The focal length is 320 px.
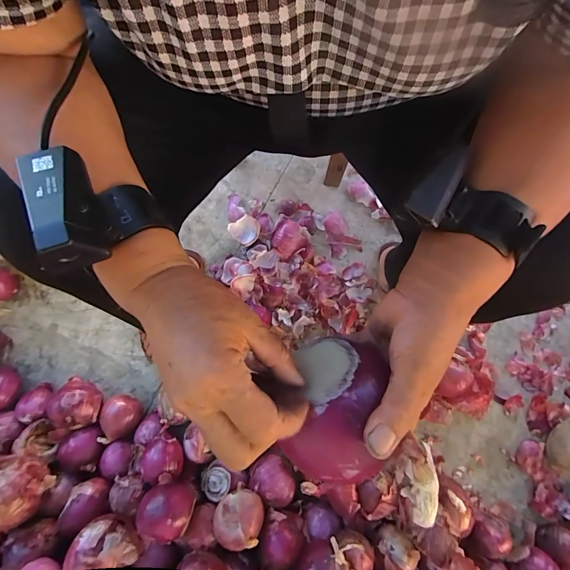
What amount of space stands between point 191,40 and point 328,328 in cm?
58.6

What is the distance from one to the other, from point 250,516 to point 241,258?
50.0cm

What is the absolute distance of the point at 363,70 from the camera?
0.235m

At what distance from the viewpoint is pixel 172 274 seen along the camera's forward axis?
20.5 centimetres

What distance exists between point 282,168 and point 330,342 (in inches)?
24.66

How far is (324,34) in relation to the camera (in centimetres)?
21.8

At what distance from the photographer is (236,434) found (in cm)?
18.1

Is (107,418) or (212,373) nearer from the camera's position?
(212,373)

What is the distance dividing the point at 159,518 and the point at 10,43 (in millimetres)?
600

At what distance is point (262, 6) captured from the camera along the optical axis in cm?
18.9

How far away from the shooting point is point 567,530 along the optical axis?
611 mm

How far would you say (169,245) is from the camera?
0.215 metres

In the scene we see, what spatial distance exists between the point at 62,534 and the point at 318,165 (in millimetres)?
889

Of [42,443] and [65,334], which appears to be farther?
[65,334]

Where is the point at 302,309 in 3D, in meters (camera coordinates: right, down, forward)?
(0.039, 0.055, 0.717)

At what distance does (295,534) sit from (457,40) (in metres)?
0.691

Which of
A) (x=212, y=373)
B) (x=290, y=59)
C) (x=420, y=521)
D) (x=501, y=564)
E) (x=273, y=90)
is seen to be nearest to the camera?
(x=212, y=373)

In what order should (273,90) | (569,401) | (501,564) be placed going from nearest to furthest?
(273,90)
(501,564)
(569,401)

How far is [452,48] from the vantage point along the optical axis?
0.206 meters

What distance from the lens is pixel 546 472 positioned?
66.5 cm

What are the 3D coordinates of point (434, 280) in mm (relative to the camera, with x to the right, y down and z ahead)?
(107, -3, 226)

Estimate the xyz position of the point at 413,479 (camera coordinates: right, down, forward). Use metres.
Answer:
(0.076, 0.115, 0.187)
